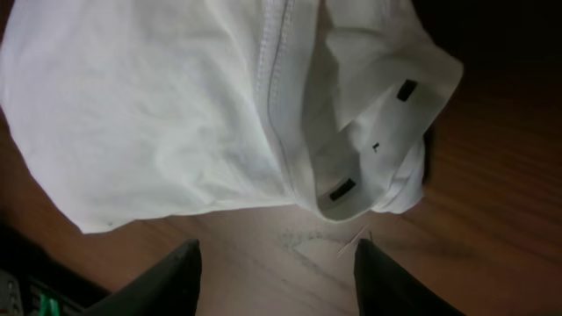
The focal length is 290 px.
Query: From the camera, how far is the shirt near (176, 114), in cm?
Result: 13.6 cm.
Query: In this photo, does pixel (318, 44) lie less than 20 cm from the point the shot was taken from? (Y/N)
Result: Y.
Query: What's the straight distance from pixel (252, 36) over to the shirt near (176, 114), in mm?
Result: 55 mm.
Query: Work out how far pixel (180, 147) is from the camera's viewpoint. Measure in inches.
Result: 5.7 in.
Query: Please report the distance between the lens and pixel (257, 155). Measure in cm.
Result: 13.4 cm.
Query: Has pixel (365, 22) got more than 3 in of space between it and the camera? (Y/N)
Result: Y.
